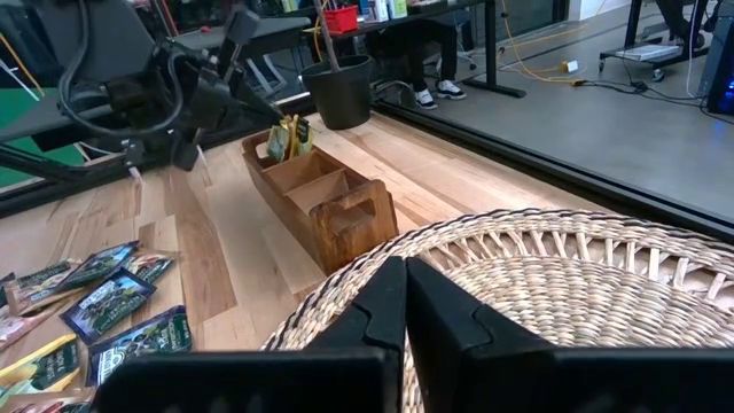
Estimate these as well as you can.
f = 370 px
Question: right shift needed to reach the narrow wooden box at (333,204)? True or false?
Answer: False

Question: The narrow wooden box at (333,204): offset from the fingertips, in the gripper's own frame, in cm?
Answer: 4.6 cm to the left, then 5.3 cm down, then 19.7 cm forward

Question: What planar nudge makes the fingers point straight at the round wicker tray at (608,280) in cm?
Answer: 15.3 cm to the right, then 8.3 cm down

